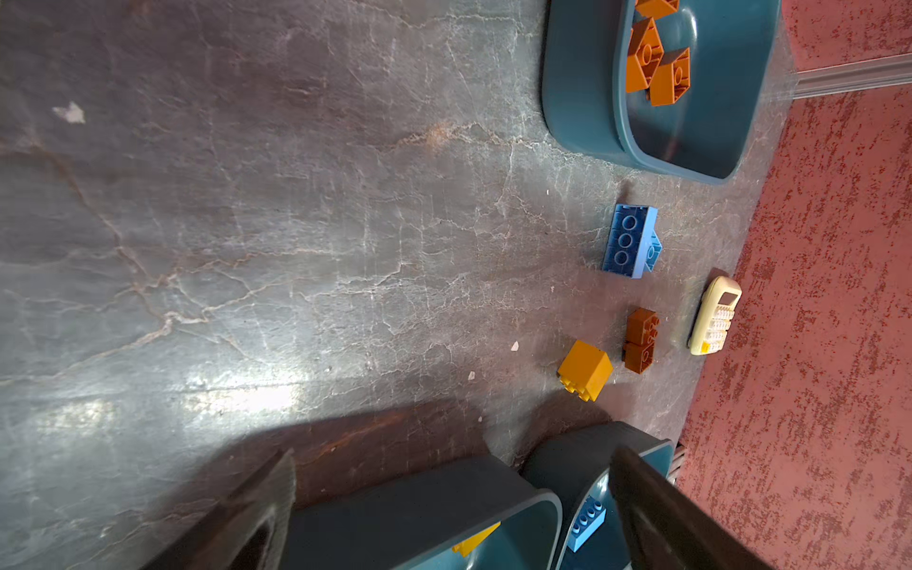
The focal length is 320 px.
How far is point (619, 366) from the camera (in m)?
0.411
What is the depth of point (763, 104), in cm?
49.6
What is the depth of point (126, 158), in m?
0.115
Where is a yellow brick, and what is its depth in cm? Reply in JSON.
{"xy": [584, 369], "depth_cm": 30.7}
